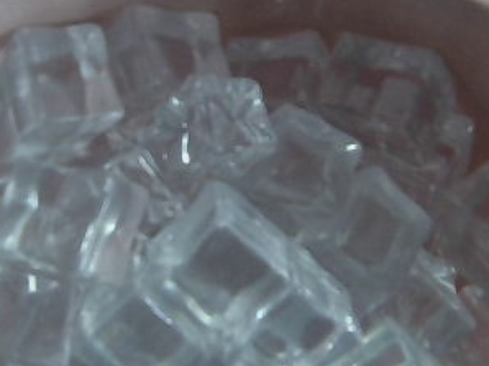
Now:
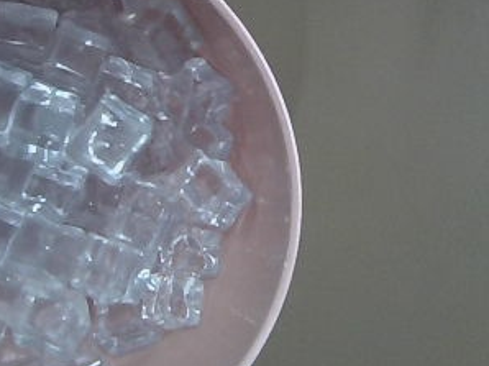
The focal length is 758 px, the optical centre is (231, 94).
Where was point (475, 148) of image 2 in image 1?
out of view
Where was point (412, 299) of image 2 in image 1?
out of view
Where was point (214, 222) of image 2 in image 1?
out of view
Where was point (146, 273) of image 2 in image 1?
out of view
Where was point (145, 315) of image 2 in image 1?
out of view
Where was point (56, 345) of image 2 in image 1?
out of view
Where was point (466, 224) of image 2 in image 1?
out of view
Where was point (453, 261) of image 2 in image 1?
out of view
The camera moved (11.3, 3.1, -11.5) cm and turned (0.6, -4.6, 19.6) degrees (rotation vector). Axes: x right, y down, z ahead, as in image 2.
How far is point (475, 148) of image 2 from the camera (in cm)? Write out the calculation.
Same point in image 1: out of view, so can't triangulate
Depth ≈ 34.4 cm
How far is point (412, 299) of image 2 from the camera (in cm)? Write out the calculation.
Same point in image 1: out of view, so can't triangulate
Depth ≈ 35.2 cm
